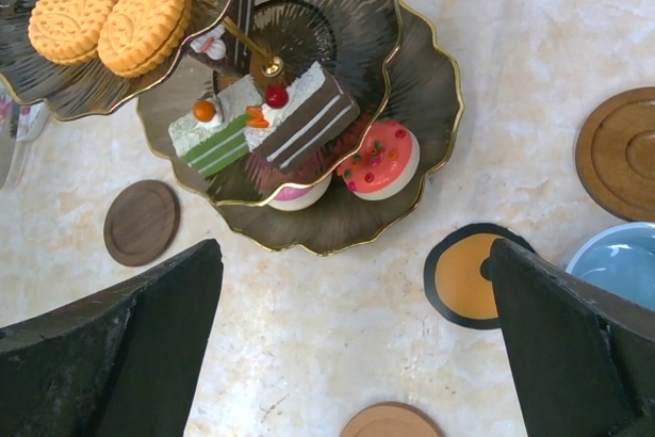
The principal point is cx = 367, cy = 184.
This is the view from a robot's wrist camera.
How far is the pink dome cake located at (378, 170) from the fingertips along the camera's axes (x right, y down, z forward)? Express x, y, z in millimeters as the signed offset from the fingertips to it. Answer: (12, -32, 213)
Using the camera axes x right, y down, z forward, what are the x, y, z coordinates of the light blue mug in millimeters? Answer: (194, 53, 320)
